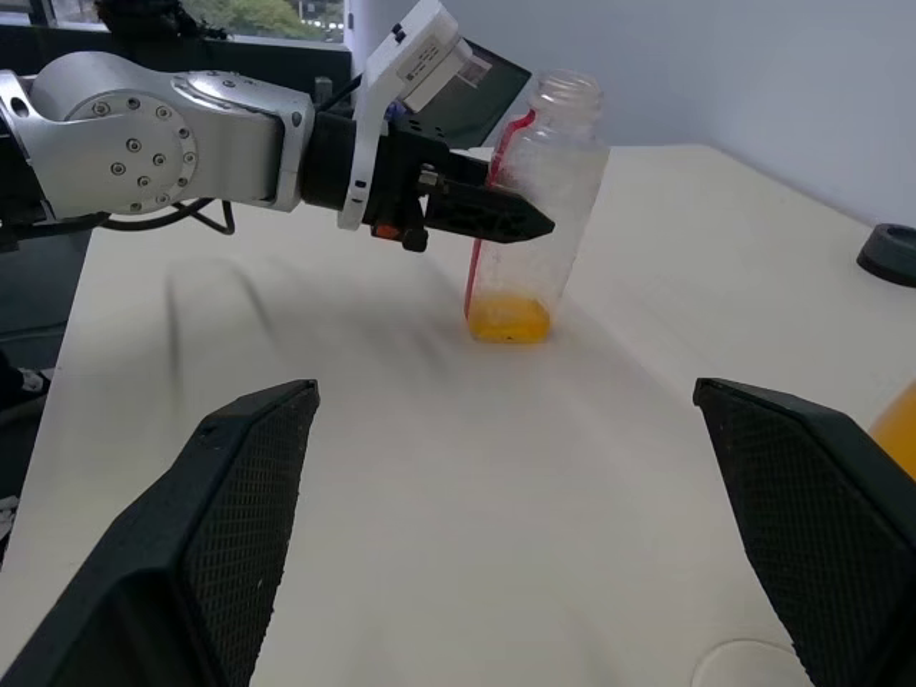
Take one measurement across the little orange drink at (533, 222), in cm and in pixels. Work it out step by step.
Actual size ~ 16.5 cm
Edges: (504, 342), (571, 72)
Size in the image = sqrt((571 - 504)**2 + (342 - 72)**2) = 278 px
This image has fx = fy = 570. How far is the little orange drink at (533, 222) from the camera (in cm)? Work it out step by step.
Depth = focal length * actual size / size in the image = 570 * 16.5 / 278 = 33.8 cm
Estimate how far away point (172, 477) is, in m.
0.07
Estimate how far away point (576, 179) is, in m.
0.31
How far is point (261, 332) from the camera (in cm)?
34.8
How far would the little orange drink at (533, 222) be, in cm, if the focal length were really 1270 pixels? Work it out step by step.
Depth = focal length * actual size / size in the image = 1270 * 16.5 / 278 = 75.4 cm
